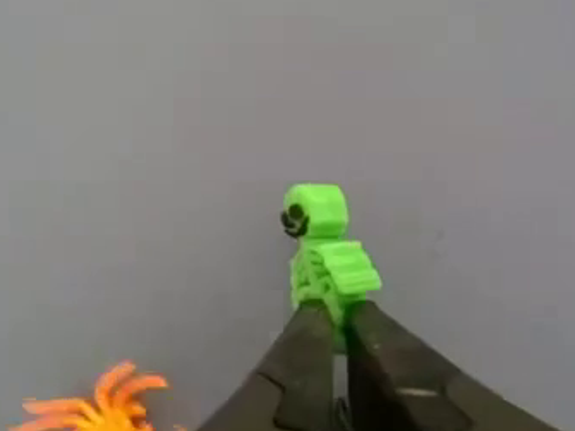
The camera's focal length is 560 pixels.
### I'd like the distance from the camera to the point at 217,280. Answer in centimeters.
I'd estimate 13.2cm.

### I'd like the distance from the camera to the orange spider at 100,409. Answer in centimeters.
I'd estimate 12.1cm.

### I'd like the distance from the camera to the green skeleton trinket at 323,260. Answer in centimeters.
I'd estimate 10.7cm.

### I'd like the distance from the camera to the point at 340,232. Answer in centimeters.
I'd estimate 11.4cm.

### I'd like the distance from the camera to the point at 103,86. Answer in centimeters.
I'd estimate 14.2cm.

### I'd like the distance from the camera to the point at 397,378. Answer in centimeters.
I'd estimate 7.2cm.

